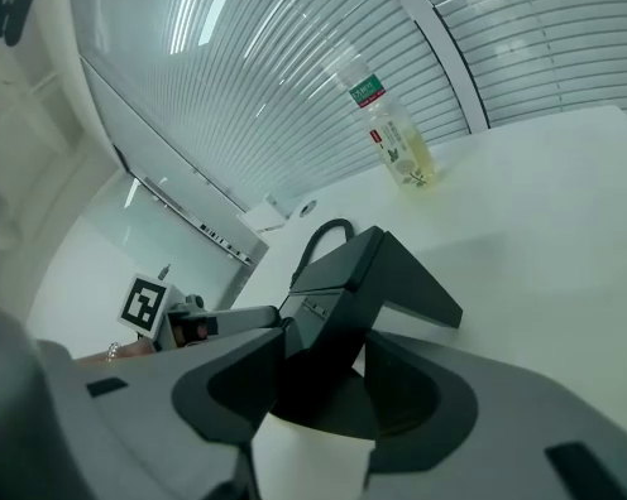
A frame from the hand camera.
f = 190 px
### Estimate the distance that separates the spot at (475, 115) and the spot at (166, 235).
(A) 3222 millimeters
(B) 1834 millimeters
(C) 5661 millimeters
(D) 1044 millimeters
(A)

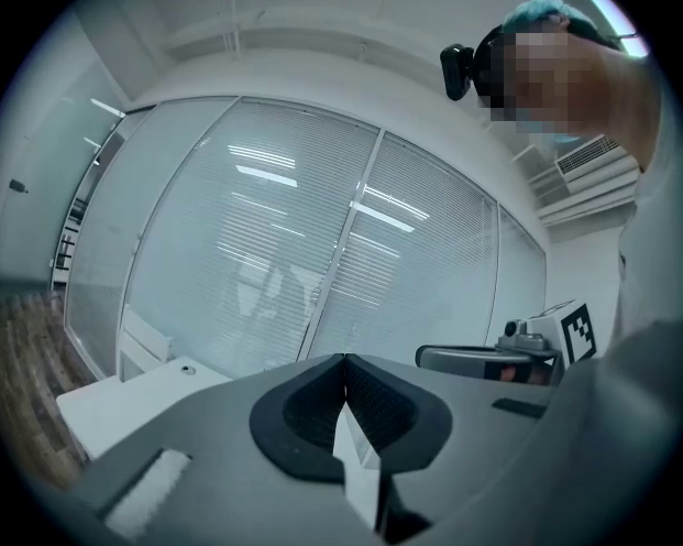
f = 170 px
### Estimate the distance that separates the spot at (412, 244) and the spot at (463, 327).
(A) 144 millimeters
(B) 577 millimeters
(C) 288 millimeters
(B)

